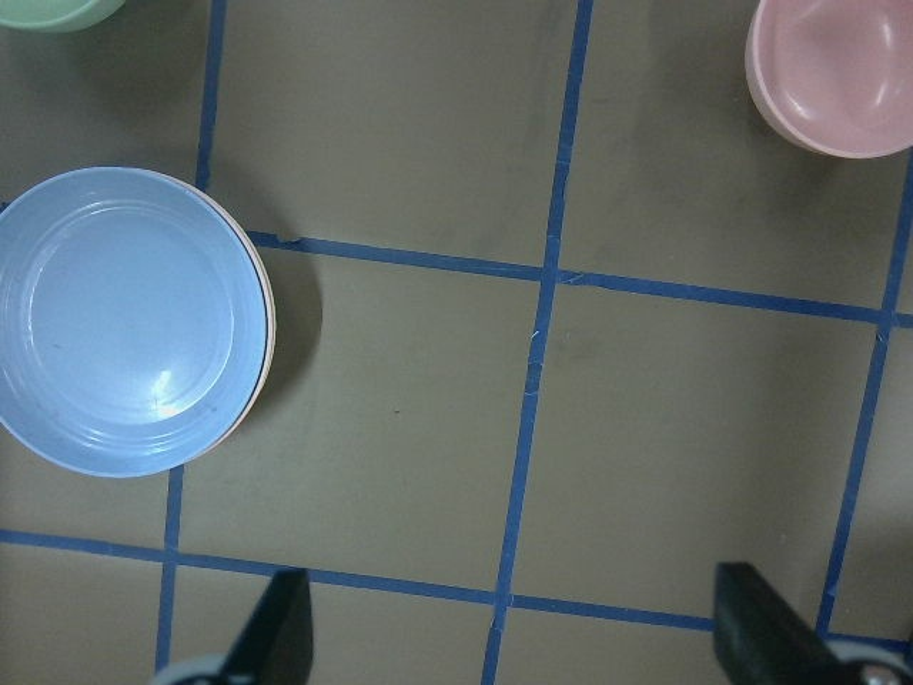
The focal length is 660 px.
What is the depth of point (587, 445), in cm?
47.5
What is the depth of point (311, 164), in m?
0.458
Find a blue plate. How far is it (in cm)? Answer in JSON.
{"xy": [134, 341], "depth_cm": 46.4}
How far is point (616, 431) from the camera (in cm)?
47.3
